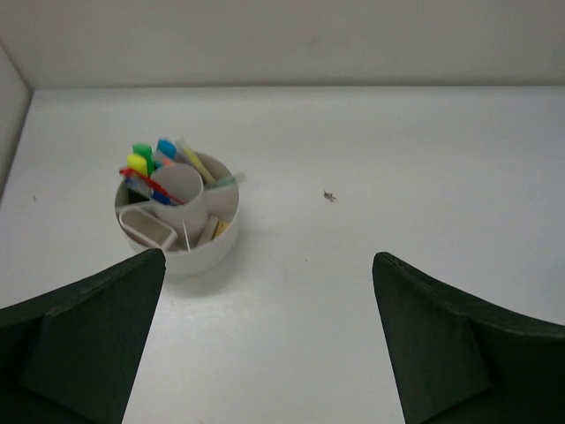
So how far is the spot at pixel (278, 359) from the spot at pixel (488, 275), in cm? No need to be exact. About 33 centimetres
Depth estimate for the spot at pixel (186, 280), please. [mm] About 457 millimetres
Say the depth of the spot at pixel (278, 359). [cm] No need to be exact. About 42 centimetres
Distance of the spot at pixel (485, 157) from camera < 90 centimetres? Yes
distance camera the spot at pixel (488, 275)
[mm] About 504 millimetres
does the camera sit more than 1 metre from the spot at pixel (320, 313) No
